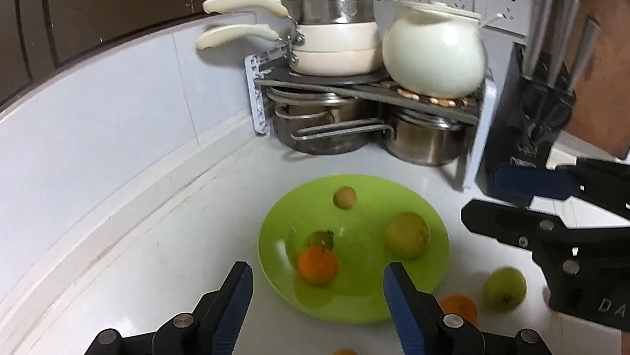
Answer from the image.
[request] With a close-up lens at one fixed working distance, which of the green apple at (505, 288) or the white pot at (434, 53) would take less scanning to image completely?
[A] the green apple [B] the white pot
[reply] [A]
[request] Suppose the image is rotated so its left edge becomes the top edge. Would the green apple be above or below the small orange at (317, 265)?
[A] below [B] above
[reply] [A]
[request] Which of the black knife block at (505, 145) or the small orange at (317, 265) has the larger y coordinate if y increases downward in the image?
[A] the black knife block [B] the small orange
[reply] [B]
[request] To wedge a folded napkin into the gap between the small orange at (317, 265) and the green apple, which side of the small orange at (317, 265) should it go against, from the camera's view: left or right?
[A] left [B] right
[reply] [B]
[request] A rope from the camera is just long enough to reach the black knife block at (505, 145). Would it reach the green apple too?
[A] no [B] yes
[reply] [B]
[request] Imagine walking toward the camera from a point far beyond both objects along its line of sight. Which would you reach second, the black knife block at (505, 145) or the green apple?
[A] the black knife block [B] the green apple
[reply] [B]
